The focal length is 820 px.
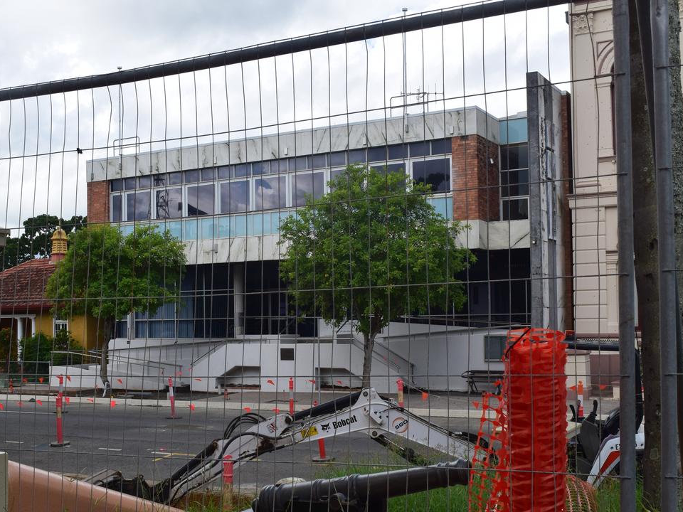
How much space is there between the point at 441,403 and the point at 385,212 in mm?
981

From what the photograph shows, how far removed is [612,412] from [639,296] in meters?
3.43

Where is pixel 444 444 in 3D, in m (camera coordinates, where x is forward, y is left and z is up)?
(6.43, -0.80, -1.48)

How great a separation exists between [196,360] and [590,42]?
260cm

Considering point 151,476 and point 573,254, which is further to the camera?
point 151,476

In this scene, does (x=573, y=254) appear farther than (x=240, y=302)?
No

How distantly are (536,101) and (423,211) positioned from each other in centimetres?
76

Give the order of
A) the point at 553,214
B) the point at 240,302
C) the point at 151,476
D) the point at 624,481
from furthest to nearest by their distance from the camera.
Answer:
the point at 151,476
the point at 240,302
the point at 553,214
the point at 624,481

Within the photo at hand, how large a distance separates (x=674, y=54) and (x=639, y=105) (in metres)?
0.77

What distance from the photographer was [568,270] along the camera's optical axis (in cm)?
392

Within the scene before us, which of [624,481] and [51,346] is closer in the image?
[624,481]

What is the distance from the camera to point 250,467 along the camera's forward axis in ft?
29.4

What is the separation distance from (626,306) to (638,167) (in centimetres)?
141

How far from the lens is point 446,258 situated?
377cm

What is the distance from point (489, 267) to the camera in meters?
3.52

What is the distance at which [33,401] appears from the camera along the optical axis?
18.2ft

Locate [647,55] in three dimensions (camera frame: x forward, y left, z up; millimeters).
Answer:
(3548, -1307, 860)

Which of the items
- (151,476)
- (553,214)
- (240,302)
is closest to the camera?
(553,214)

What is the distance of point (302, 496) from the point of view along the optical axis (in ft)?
15.0

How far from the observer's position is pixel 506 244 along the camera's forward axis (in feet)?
12.8

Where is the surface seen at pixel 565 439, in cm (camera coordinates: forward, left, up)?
(365, -99, -81)

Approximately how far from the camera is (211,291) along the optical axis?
172 inches

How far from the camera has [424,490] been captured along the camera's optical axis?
4.24 meters
